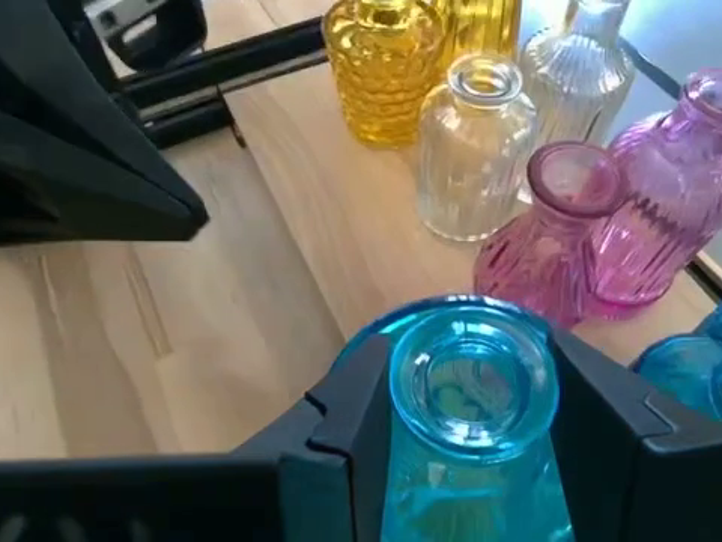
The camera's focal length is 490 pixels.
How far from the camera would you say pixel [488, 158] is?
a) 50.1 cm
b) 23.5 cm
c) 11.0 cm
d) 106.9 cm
b) 23.5 cm
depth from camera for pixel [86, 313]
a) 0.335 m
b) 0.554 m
a) 0.335 m
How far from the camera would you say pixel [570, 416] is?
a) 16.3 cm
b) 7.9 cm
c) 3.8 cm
b) 7.9 cm
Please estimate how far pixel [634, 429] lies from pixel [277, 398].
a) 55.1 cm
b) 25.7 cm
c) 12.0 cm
b) 25.7 cm
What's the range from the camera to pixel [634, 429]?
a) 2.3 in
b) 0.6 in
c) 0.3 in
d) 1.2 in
a) 2.3 in
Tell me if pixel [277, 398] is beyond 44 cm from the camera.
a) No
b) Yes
a) No
